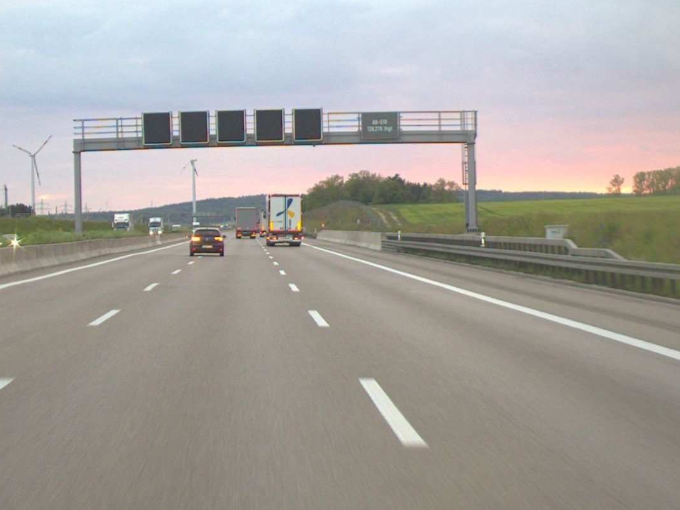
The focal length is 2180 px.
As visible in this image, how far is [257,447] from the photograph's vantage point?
1476 cm

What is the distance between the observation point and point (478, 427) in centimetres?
1643

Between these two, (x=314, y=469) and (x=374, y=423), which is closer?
(x=314, y=469)

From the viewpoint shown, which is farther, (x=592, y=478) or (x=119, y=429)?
(x=119, y=429)

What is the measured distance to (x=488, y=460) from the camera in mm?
14115

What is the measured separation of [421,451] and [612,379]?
7.21 m

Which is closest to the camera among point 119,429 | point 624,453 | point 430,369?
point 624,453

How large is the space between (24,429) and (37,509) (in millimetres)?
4531

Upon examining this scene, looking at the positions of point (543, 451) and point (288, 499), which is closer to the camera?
point (288, 499)

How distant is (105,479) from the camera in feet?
42.0

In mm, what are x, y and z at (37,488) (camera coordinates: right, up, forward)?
(-1723, -1320, 12323)

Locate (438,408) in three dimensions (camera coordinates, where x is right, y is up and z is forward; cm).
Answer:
(81, -126, 1800)

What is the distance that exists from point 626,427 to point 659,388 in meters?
4.14

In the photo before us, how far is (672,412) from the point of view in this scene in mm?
17979

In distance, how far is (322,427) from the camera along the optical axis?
1627 cm

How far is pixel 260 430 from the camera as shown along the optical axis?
52.8 ft

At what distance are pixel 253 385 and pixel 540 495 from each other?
803cm

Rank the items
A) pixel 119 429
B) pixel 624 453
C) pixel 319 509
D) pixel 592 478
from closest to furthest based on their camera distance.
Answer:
pixel 319 509 < pixel 592 478 < pixel 624 453 < pixel 119 429

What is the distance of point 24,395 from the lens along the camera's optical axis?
1879cm

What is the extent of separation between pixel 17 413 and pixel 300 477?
4716 mm

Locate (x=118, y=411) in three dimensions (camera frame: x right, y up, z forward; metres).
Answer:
(-1.78, -1.24, 17.39)

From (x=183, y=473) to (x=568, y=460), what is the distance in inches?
103

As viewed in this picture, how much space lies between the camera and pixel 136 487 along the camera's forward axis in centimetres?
1244
